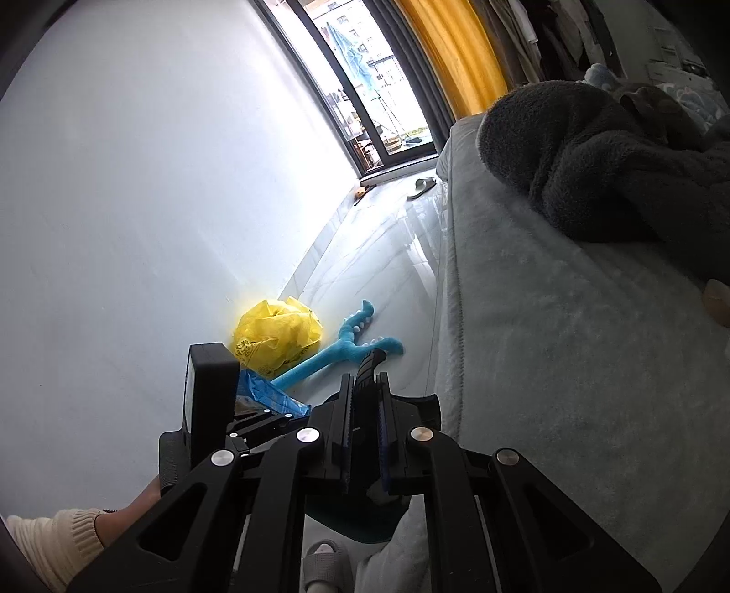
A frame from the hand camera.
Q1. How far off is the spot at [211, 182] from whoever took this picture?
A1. 965 millimeters

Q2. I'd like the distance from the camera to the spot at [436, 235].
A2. 1195 millimeters

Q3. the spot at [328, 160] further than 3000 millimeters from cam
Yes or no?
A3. no

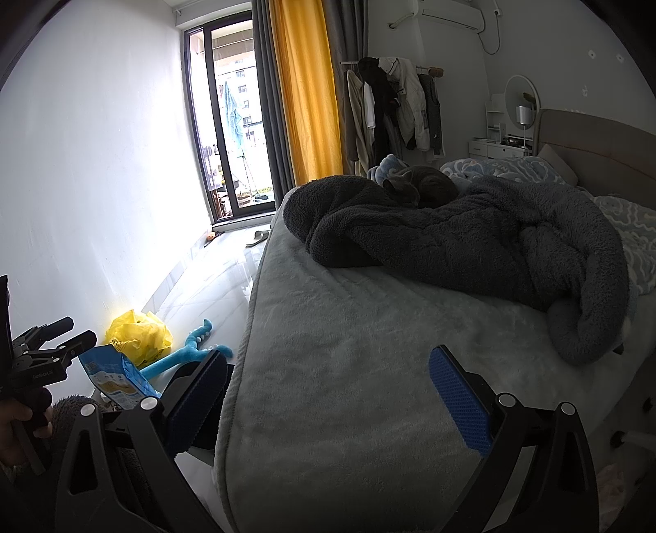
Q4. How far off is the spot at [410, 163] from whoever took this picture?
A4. 2116 millimeters

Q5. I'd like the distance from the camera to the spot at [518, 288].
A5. 341 millimeters

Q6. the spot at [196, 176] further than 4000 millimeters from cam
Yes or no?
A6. no

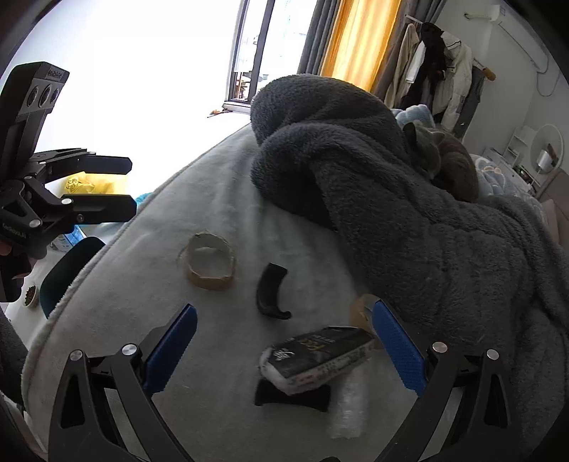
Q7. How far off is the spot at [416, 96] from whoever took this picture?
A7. 1114 millimeters

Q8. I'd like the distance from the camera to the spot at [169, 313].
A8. 151 millimeters

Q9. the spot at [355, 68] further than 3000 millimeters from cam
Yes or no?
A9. no

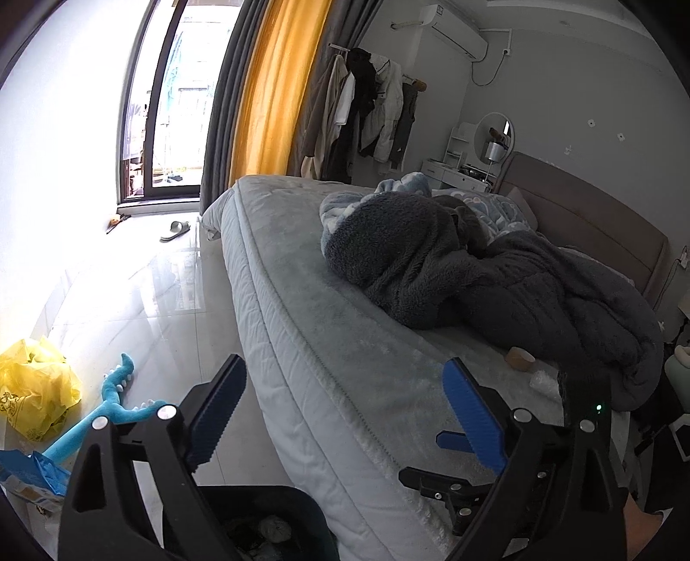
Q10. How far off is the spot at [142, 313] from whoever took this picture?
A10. 801 millimeters

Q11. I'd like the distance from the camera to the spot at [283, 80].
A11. 1346 millimeters

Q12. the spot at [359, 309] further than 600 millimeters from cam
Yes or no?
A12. no

